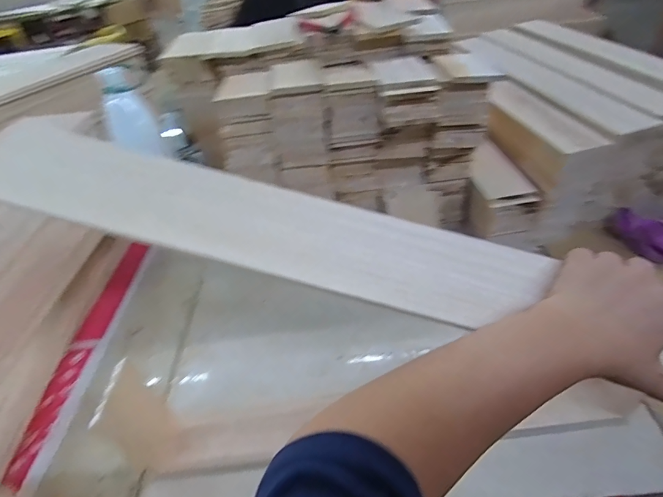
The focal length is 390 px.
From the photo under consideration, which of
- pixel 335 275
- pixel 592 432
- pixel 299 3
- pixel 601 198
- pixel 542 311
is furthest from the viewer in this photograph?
pixel 299 3

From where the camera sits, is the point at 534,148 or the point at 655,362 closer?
the point at 655,362

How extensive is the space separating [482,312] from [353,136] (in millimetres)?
373

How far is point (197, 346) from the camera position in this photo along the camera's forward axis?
0.607 metres

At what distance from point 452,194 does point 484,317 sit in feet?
1.398

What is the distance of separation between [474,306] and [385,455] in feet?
0.429

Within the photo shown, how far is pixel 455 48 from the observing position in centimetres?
98.2

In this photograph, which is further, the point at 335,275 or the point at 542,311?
the point at 335,275

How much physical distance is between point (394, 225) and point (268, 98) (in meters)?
0.330

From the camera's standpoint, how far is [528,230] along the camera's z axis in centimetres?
62.2

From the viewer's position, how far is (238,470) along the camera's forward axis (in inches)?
18.12

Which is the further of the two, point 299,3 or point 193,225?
point 299,3

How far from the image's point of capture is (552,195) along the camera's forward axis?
0.608 m

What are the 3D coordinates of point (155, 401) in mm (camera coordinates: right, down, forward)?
(-209, 182, 475)

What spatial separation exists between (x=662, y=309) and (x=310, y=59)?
559mm

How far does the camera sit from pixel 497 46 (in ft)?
2.899

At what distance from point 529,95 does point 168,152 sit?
2.098ft

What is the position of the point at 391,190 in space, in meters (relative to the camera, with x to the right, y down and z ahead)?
(0.100, -0.096, 0.652)

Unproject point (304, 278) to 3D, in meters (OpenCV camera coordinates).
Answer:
(-0.020, 0.022, 0.293)

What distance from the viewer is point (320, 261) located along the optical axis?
0.299m

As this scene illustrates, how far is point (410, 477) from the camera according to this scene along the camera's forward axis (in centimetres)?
20.6

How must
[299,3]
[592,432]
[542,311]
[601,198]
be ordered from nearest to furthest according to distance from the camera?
[542,311]
[592,432]
[601,198]
[299,3]

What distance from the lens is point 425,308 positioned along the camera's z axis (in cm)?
28.7
